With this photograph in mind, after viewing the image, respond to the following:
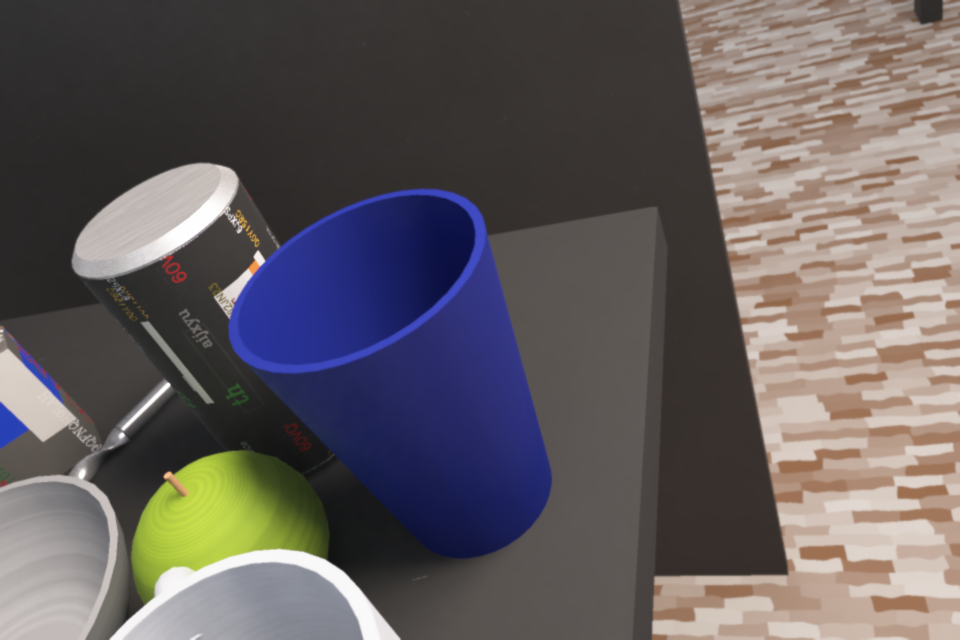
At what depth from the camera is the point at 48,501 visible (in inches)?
12.83

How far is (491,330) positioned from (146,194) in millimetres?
156

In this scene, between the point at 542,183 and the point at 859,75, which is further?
the point at 859,75

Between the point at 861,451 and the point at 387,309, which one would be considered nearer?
the point at 387,309

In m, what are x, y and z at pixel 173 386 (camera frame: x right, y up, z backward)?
(-0.119, -0.026, -0.312)

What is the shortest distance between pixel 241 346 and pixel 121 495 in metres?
0.19

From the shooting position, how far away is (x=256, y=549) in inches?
9.97

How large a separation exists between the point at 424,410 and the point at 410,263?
0.07 meters

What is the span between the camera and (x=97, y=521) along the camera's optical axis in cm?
31.4

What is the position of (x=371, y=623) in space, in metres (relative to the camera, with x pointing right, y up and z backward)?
(-0.021, -0.060, -0.159)

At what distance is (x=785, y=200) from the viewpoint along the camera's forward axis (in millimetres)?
1464

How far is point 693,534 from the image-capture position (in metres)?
0.93

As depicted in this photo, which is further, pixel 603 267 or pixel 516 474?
pixel 603 267

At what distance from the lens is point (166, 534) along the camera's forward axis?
255 millimetres

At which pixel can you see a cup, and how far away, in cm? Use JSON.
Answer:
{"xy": [415, 387], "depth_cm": 21.6}

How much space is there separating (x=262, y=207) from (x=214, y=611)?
0.56 metres

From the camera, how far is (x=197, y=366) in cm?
29.5

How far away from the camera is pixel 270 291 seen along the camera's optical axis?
0.846 feet
